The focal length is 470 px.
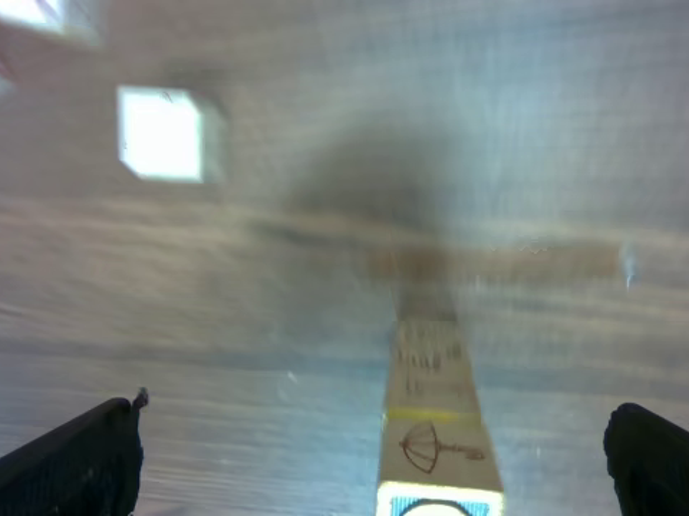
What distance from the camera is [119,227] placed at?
0.236 m

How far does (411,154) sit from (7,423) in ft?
0.841

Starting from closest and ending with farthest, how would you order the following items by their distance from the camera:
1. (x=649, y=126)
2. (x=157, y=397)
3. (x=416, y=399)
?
(x=416, y=399) → (x=649, y=126) → (x=157, y=397)

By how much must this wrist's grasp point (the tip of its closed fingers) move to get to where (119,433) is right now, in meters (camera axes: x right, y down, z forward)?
(-0.052, 0.000, 0.001)

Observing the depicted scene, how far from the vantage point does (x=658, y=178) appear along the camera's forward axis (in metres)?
0.195

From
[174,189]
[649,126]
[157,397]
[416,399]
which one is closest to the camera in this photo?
[416,399]

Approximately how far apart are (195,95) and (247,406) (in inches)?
6.06

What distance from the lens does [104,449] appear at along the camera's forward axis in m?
0.090

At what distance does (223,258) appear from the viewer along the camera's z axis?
231mm

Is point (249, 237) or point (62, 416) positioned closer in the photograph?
point (249, 237)

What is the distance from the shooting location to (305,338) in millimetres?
232

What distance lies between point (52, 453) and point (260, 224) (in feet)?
0.513

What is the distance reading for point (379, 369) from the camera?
22.9cm

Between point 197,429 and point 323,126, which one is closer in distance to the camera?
point 323,126

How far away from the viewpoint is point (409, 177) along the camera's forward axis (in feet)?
0.694

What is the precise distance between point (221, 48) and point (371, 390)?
17.6cm

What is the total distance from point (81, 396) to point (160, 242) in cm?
9.6

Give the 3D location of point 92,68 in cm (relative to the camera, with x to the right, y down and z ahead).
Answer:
(-11.6, -8.8, 22.5)

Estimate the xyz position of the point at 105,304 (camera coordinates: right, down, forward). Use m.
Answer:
(-0.120, 0.023, 0.245)

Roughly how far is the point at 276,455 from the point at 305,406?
32 millimetres

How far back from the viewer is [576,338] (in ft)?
0.697

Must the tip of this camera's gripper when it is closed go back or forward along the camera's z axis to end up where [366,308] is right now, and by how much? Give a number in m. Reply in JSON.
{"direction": "forward", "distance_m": 0.130}

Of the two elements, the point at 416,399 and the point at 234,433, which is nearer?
the point at 416,399

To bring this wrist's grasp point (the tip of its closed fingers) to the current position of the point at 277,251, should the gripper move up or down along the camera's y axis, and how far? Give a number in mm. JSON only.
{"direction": "up", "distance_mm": 38}

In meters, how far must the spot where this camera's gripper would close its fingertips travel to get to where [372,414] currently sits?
0.146

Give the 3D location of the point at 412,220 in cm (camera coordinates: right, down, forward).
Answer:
(3.2, -1.8, 21.5)

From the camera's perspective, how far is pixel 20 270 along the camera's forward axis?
9.76 inches
